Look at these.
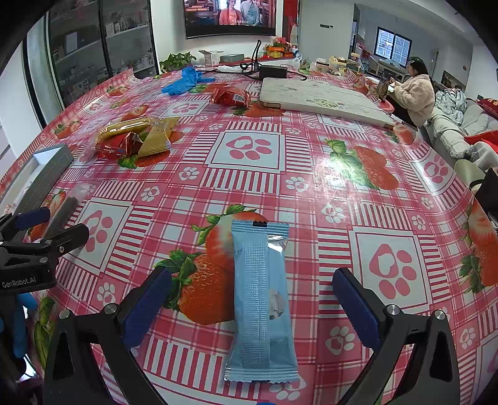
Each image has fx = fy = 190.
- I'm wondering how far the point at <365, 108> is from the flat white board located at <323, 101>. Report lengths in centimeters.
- 8.9 cm
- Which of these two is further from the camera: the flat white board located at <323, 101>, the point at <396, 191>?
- The flat white board located at <323, 101>
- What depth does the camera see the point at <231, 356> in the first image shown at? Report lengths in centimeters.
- 7.2 cm
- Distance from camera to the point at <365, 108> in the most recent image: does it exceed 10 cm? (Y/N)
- Y
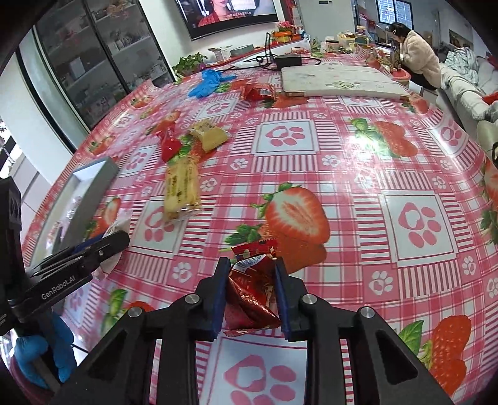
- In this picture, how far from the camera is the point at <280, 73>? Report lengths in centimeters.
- 36.5 cm
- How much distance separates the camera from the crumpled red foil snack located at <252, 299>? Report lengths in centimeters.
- 9.6 cm
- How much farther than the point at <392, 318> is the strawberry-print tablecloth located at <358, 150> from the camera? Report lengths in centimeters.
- 8.7 cm
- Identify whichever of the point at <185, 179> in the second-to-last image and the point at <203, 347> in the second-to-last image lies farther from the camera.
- The point at <185, 179> in the second-to-last image
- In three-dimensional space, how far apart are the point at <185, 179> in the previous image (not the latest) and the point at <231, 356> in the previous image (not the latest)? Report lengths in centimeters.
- 14.3 cm
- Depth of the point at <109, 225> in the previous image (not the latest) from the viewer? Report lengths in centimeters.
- 13.3 cm
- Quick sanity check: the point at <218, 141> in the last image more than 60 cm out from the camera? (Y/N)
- N
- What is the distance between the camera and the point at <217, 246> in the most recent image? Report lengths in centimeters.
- 15.5 cm
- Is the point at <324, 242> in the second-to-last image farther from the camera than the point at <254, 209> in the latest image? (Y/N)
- N
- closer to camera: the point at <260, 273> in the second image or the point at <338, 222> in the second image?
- The point at <260, 273> in the second image
